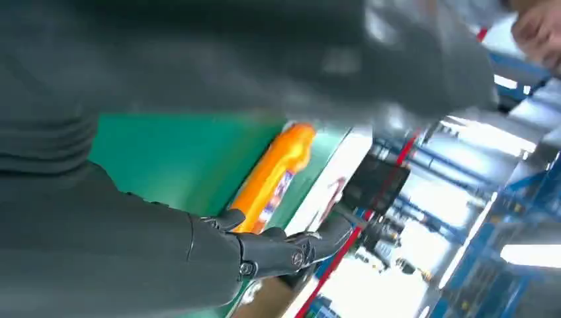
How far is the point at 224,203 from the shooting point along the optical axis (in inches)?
19.51

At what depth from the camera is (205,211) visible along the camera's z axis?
0.461 m

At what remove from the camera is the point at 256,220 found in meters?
0.475

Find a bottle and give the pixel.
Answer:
(274,173)

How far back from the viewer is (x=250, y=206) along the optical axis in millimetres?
466
